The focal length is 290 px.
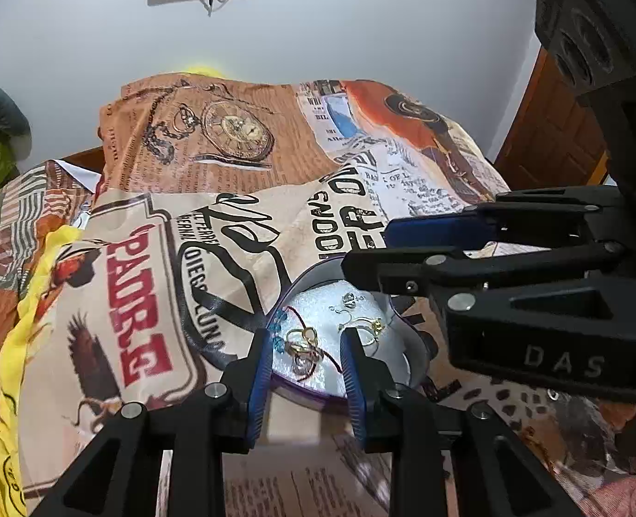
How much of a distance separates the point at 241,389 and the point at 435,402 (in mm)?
137

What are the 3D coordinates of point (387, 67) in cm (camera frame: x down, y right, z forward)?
(-98.8, 36.5, 120.0)

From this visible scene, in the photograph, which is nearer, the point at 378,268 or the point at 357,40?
the point at 378,268

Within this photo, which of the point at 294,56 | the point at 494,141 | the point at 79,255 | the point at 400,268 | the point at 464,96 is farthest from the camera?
the point at 494,141

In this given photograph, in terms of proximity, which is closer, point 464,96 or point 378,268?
point 378,268

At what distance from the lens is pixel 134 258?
18.2cm

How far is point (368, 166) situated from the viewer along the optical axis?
0.34m

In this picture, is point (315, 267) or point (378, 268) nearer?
point (378, 268)

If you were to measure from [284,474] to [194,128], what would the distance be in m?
0.43

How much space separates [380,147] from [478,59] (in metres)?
1.65

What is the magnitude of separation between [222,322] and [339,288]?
8.2 cm

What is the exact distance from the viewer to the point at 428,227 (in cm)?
13.2

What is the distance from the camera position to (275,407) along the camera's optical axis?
152mm

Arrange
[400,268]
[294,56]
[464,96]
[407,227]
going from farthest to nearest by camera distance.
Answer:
1. [464,96]
2. [294,56]
3. [407,227]
4. [400,268]

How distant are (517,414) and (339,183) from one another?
263 millimetres

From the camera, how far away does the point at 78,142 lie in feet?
2.99

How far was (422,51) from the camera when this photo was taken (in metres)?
1.16

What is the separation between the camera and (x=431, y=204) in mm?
303

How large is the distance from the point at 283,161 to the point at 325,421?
0.40 meters

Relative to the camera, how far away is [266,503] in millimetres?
104

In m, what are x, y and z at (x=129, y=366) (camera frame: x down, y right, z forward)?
(0.065, -0.114, 0.136)

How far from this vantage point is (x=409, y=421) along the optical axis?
0.212 ft

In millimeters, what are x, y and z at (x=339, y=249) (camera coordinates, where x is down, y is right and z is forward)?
(-7, 18, 237)
